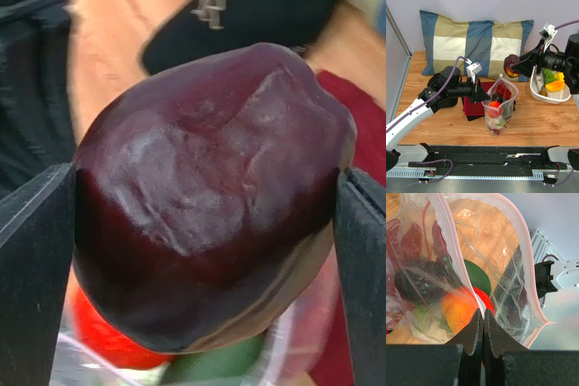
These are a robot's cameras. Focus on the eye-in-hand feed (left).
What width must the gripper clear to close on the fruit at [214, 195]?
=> 7.8 cm
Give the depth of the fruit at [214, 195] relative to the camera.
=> 12.8 cm
